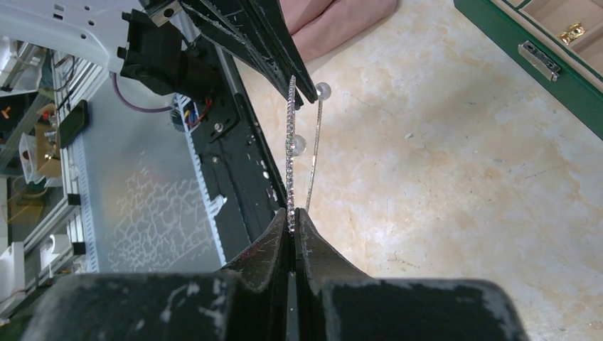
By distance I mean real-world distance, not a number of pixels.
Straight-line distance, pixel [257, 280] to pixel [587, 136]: 30.5 cm.
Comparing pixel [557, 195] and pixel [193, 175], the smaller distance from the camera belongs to pixel [557, 195].
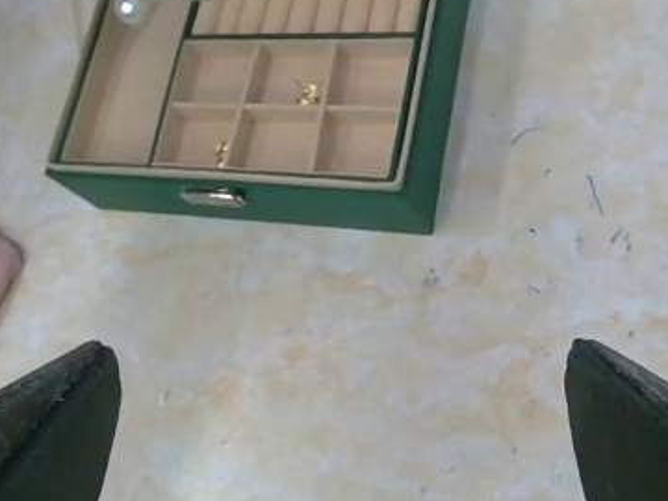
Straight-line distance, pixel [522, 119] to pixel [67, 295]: 30.7 cm.
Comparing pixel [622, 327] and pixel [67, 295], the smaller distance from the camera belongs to pixel [622, 327].
